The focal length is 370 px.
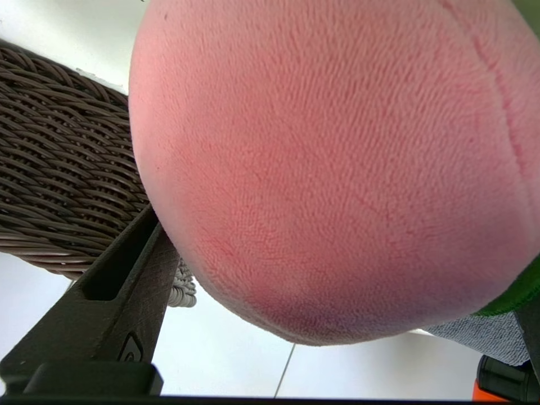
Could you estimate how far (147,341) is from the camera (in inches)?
3.35

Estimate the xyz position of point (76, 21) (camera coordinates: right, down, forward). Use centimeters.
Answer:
(-8.9, -8.4, 17.6)

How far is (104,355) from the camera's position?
66 mm

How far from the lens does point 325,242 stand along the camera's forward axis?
6.0cm

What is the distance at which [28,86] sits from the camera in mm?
218

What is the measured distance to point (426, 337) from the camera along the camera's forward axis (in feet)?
2.403

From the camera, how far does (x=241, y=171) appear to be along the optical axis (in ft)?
0.200

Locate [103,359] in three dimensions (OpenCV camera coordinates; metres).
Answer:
(-0.029, 0.027, 0.066)

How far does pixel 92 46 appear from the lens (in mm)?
190

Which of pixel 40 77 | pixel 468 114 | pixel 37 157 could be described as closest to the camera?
pixel 468 114

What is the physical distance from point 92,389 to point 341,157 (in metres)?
0.051

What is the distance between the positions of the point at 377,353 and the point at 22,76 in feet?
2.333

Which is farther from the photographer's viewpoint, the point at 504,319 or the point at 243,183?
the point at 504,319

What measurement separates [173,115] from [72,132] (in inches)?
6.77

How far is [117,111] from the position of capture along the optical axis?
219mm

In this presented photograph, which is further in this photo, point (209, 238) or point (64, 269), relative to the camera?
point (64, 269)

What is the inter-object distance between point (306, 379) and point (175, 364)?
0.237 meters

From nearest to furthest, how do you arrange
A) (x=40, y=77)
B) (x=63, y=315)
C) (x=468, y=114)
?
(x=468, y=114) < (x=63, y=315) < (x=40, y=77)

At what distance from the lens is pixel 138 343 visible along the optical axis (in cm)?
8.0

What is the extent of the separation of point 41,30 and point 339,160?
211mm

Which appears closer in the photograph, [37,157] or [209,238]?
[209,238]

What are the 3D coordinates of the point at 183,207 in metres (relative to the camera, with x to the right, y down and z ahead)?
(-0.016, 0.001, 0.069)
